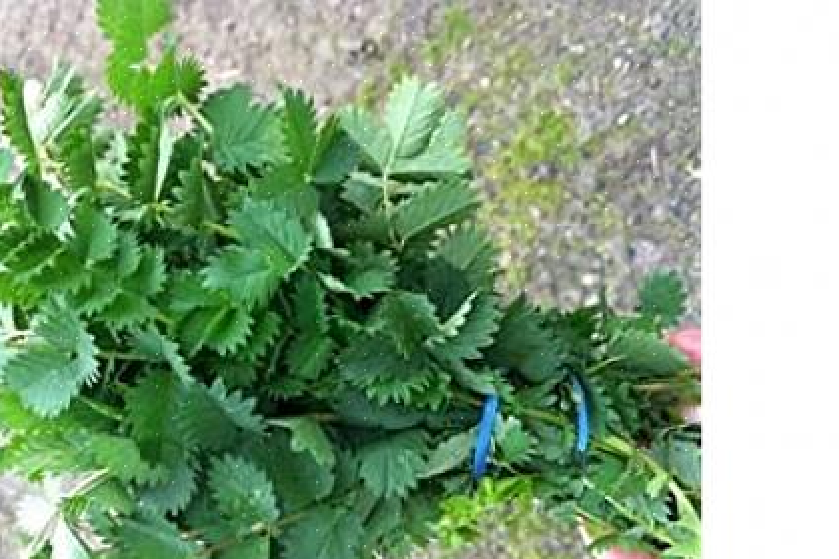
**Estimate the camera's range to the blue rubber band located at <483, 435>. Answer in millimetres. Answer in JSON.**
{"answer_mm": 704}

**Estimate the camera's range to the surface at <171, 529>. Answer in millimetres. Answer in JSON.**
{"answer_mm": 665}

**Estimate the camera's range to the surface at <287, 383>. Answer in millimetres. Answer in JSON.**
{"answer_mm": 684}

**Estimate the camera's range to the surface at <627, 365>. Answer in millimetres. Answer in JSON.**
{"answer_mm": 757}

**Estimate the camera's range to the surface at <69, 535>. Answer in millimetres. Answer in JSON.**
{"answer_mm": 668}

